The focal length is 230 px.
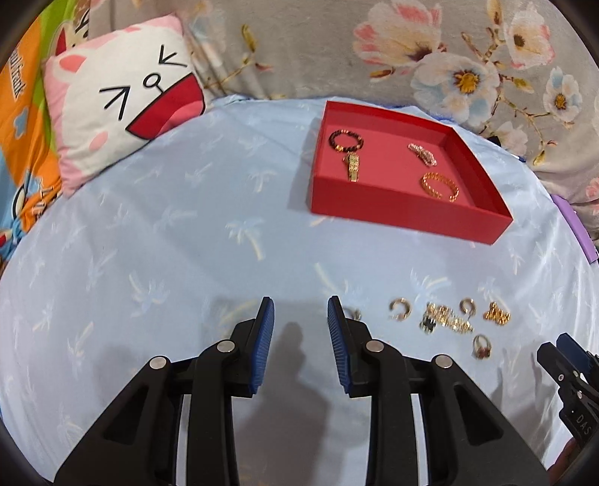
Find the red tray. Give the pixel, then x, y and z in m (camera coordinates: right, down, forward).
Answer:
(409,215), at (0.110, -0.028, 0.212)

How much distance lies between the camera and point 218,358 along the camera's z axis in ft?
0.225

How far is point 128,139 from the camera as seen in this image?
0.298 metres

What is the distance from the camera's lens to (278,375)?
13.5 centimetres

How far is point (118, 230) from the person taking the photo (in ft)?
0.679

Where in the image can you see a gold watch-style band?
[352,168]

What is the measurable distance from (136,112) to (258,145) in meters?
0.248

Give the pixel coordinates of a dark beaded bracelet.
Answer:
(347, 140)

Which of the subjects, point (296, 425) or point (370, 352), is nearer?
point (370, 352)

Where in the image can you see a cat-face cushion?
(123, 100)

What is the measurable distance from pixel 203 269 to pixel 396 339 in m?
0.167

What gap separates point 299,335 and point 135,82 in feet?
1.546

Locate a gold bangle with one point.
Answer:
[440,186]

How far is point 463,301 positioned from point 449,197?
15.8 centimetres

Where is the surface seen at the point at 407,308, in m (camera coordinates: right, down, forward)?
(0.089, 0.054, 0.170)

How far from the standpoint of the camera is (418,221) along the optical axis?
8.52 inches

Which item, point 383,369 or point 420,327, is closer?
point 383,369

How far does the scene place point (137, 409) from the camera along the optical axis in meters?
0.044

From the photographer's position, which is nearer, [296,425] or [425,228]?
[296,425]

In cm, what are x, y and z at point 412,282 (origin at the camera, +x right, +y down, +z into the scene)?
(10.0, 3.5, 18.6)

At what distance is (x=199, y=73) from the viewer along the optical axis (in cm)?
42.1

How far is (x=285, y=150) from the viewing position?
0.313 m
